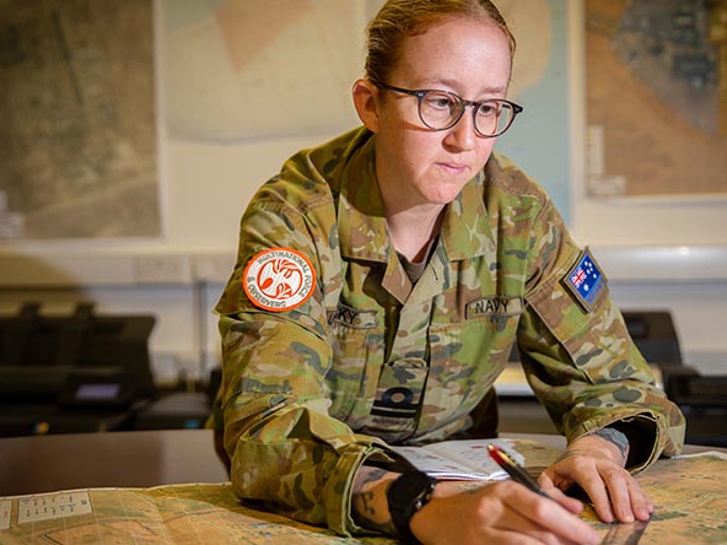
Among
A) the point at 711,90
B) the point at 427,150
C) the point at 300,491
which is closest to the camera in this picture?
the point at 300,491

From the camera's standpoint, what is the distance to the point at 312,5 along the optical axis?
10.4 ft

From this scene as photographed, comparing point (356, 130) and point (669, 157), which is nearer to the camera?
point (356, 130)

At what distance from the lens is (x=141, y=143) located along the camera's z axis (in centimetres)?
330

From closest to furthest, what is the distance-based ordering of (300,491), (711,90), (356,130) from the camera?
1. (300,491)
2. (356,130)
3. (711,90)

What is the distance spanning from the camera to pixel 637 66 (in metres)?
3.04

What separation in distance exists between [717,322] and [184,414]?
1796 millimetres

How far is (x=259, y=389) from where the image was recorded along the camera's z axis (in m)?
1.11

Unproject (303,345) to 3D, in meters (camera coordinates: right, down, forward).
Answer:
(-0.08, 0.09, 1.16)

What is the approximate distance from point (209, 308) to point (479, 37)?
7.44 feet

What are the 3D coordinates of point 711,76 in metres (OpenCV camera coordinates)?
(1.16, -0.66, 3.01)

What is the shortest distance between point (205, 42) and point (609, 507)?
2.64m

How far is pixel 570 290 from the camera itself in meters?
1.34

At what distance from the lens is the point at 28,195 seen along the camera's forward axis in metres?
3.37

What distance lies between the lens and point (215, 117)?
326 cm

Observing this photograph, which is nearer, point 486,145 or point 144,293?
point 486,145

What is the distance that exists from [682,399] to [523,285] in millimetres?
1285

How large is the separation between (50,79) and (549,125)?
179 centimetres

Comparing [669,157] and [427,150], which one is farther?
[669,157]

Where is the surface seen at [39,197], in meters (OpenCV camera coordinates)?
(-1.18, -0.28, 3.36)

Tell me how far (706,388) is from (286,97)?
5.61 feet

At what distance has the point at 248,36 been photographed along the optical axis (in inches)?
127

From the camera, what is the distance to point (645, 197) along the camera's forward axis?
306 cm
